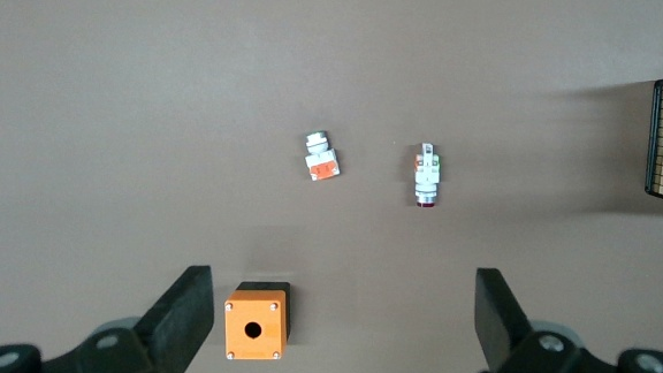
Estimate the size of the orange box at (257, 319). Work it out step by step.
Real span ≈ 9.6 cm
Edge pixels: (257, 282), (257, 358)
Apparent span = 358 - 282 = 76 px
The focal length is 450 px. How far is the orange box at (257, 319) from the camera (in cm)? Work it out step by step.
Depth = focal length · real span / apparent span = 450 · 9.6 / 76 = 56.8 cm
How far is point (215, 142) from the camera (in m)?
0.62
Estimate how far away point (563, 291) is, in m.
0.62
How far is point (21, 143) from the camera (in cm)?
61.9
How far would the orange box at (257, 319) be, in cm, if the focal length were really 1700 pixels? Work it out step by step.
Depth = focal length · real span / apparent span = 1700 · 9.6 / 76 = 214.7 cm
